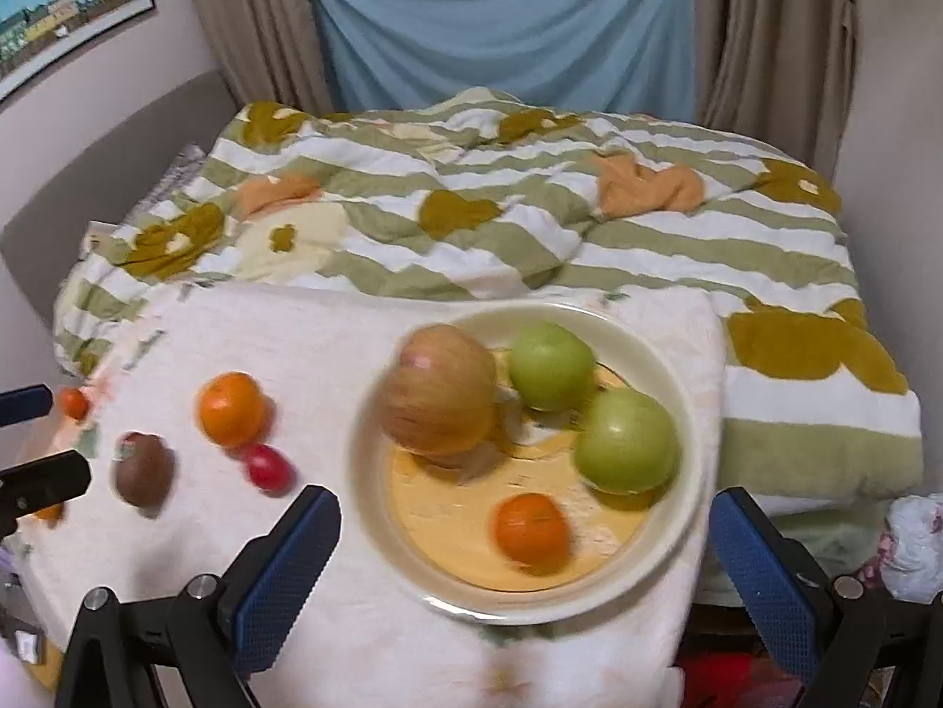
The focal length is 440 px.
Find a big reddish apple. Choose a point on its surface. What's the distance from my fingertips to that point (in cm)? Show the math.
Where the fingertips would meet: at (525, 490), depth ≈ 12.9 cm
Big reddish apple: at (439, 398), depth ≈ 21.1 cm
Forward = object depth - fingertip depth = 21.1 - 12.9 = 8.2 cm
Right of the fingertips ≈ -4.1 cm
Down from the fingertips ≈ -2.2 cm
Straight-line distance = √(forward² + right² + down²) = √(8.2² + (-4.1)² + (-2.2)²) = 9.4 cm
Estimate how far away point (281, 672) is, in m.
0.18
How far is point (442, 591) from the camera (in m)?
0.19
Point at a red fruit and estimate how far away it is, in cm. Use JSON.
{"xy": [268, 468], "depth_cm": 24.4}
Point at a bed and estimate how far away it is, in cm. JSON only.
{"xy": [521, 222], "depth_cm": 63.8}
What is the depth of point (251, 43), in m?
1.03
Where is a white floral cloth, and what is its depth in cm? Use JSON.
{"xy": [521, 704], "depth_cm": 16.9}
